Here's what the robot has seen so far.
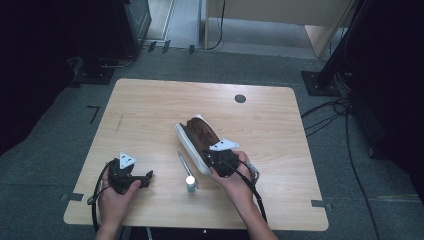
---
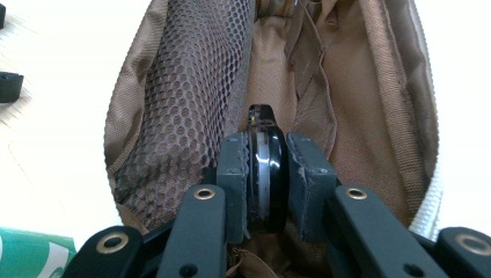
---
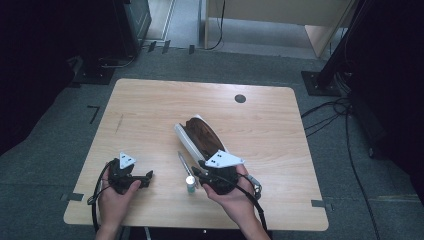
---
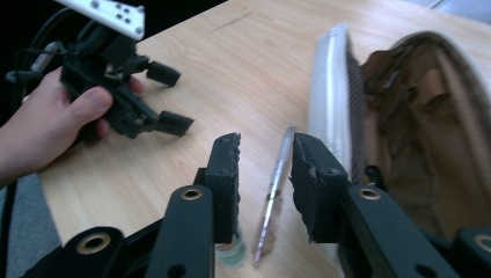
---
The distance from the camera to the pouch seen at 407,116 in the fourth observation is 22 centimetres.
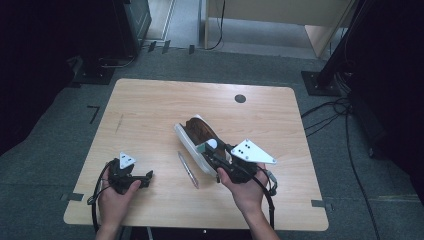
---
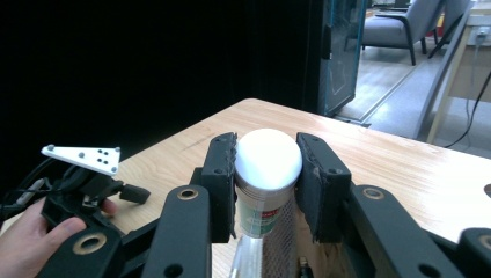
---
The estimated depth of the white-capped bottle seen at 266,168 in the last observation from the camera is 9 centimetres.
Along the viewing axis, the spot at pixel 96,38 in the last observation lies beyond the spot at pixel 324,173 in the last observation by 82 centimetres.
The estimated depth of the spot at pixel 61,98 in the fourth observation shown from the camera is 24 centimetres.
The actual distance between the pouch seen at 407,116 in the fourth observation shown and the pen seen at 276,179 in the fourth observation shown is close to 13 centimetres.
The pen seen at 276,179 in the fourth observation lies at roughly 24 centimetres from the camera.
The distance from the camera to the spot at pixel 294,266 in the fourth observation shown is 20 centimetres.
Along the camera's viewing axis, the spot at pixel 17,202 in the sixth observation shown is 30 centimetres out.
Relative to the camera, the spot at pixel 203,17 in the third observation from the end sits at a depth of 46 centimetres.
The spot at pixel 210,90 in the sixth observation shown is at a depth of 136 centimetres.
